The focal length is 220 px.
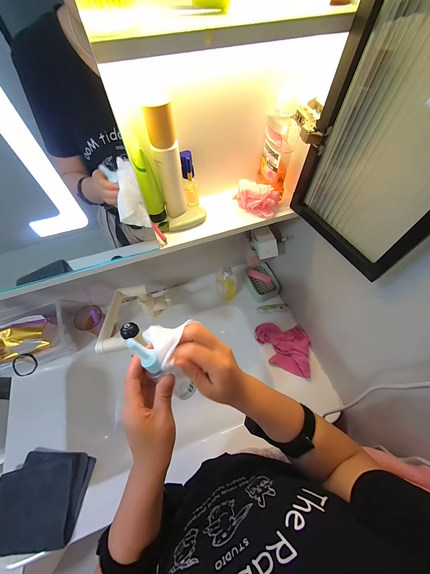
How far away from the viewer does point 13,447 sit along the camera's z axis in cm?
52.2

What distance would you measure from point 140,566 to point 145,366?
22.8 centimetres

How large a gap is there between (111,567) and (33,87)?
864 millimetres

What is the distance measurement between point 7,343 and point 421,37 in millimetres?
898

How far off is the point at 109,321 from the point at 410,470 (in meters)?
0.594

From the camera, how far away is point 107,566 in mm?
243

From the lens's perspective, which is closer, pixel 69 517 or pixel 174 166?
pixel 174 166

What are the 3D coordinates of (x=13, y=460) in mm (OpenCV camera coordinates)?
(-466, 403, 509)

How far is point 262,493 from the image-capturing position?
0.249m

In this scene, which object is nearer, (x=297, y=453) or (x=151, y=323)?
(x=297, y=453)

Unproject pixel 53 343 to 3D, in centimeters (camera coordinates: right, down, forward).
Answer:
(-39.9, 14.0, 54.3)

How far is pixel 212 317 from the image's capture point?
707 mm

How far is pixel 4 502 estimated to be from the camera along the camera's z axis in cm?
45.6

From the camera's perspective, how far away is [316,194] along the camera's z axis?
464 mm

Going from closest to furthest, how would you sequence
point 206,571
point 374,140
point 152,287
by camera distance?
1. point 206,571
2. point 374,140
3. point 152,287

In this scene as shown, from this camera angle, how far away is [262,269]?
74.4 centimetres

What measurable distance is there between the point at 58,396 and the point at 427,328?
801 mm

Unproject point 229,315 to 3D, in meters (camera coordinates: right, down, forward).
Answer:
(0.047, 0.091, 0.703)

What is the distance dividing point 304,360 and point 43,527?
26.46 inches

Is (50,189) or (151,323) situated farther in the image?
(151,323)

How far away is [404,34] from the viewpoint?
0.883ft

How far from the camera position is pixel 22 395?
0.562 m

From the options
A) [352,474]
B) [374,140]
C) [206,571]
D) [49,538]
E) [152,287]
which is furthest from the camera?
[152,287]
